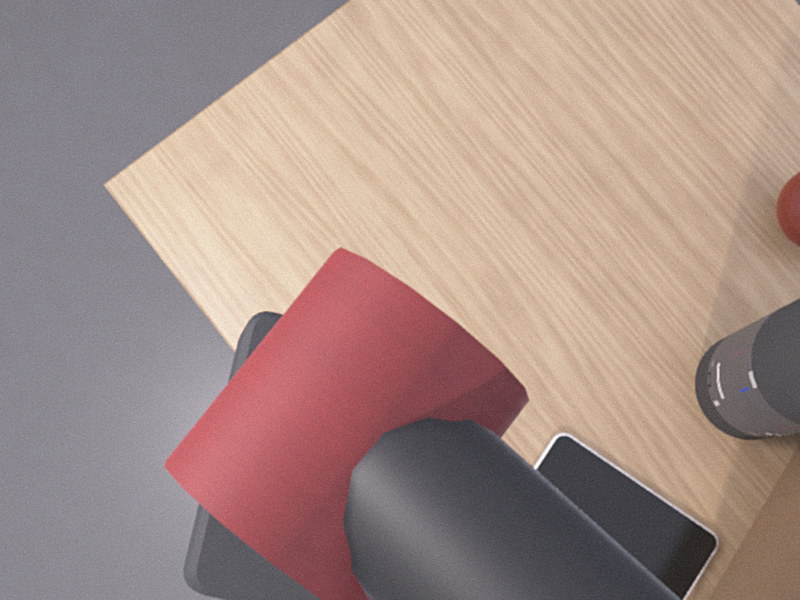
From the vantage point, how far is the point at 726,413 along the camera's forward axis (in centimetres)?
86.9

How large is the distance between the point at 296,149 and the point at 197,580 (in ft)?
1.916

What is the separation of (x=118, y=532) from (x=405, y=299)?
4.322 ft

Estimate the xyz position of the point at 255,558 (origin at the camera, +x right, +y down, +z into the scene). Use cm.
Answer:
(-5.6, 10.0, 44.0)

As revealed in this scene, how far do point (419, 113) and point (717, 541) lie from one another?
1.409 ft

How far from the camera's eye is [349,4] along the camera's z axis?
3.250 feet

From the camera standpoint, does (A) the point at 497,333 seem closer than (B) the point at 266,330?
No

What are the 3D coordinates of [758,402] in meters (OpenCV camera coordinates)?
(0.249, 0.071, 0.788)

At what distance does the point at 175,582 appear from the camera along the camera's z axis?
152.1 cm

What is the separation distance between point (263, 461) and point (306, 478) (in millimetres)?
13

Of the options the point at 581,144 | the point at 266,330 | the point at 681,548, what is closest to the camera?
the point at 266,330

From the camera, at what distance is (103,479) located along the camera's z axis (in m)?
1.545

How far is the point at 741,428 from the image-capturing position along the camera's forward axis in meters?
0.873

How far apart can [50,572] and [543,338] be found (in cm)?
89.6

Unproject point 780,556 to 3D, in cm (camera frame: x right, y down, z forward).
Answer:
(26.9, 18.1, 80.1)

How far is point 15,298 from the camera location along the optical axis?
5.219 feet

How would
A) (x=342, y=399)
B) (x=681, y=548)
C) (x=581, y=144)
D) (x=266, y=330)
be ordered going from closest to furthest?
(x=342, y=399) < (x=266, y=330) < (x=681, y=548) < (x=581, y=144)

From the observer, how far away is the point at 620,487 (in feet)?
2.976

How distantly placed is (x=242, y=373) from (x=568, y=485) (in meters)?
0.621

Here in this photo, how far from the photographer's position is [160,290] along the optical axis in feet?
5.222

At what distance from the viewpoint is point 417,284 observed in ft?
3.104

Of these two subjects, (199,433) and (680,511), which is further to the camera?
(680,511)

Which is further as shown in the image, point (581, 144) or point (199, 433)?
point (581, 144)
